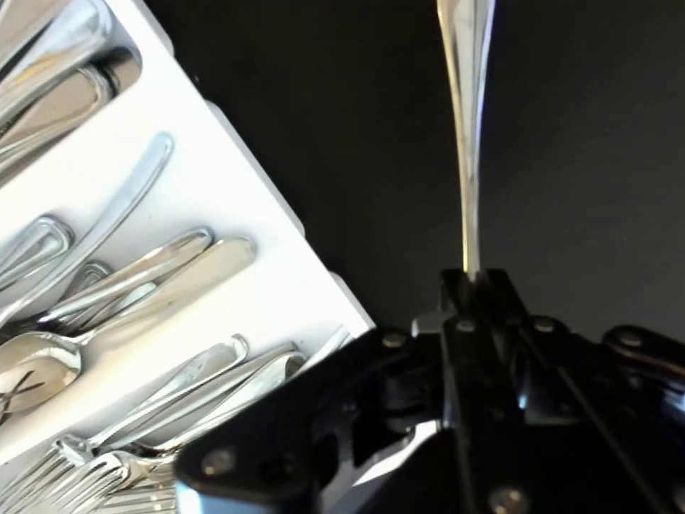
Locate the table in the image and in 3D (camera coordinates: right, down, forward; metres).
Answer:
[638, 164], at (0.127, -0.040, 0.215)

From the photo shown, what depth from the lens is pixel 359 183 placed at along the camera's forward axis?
239 mm

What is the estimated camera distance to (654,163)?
214 millimetres

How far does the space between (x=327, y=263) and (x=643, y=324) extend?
15.7 centimetres

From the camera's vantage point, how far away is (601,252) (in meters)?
0.233

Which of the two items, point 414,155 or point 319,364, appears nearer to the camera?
point 319,364

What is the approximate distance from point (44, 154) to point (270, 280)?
111 millimetres

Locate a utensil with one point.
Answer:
(468, 128)

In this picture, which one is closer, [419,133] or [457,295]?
[457,295]

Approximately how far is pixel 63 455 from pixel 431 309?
0.744ft

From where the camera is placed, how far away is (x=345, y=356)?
0.375 feet

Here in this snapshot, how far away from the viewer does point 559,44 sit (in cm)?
20.2

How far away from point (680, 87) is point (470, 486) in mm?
203

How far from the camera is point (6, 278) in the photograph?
0.274 meters

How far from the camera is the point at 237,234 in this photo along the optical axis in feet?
0.830

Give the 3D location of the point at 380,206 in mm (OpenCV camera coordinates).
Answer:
(18, -23, 242)

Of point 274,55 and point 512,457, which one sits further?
point 274,55

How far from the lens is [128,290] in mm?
265

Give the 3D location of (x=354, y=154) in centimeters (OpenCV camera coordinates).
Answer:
(0.6, -4.6, 23.4)
